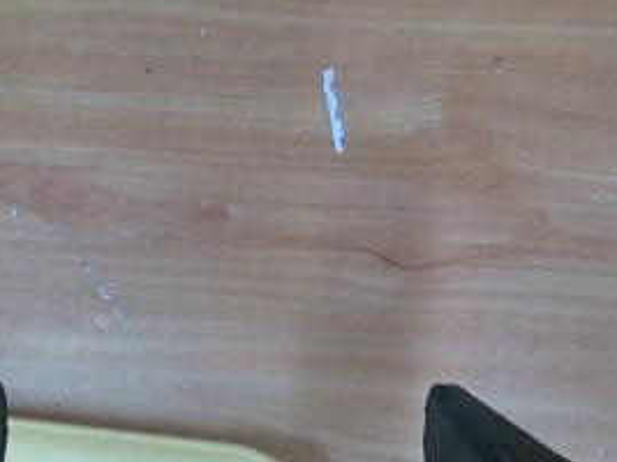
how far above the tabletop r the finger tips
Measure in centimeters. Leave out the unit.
12
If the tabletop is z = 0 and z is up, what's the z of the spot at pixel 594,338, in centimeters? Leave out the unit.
0
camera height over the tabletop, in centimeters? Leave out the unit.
27
